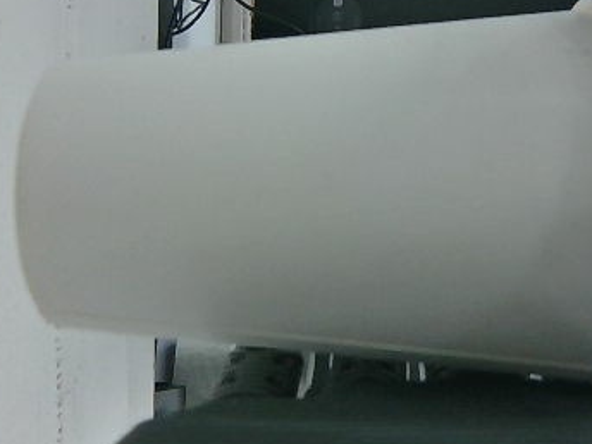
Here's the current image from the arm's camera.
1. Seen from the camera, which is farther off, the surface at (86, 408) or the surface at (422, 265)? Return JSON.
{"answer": "surface at (86, 408)"}
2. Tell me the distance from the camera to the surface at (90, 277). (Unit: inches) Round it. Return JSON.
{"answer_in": 5}
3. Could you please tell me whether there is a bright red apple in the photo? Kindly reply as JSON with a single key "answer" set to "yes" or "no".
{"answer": "no"}
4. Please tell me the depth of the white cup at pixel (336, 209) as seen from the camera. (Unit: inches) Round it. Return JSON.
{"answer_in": 5}
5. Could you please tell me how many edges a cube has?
A cube has 12 edges.
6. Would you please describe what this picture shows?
A large, plain, pale object with a smooth, slightly tapered shape fills most of the view, with a white surface on the left, some dark cables at the top and dark, blurry shapes behind it.
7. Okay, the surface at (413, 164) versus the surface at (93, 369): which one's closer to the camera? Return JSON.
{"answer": "surface at (413, 164)"}
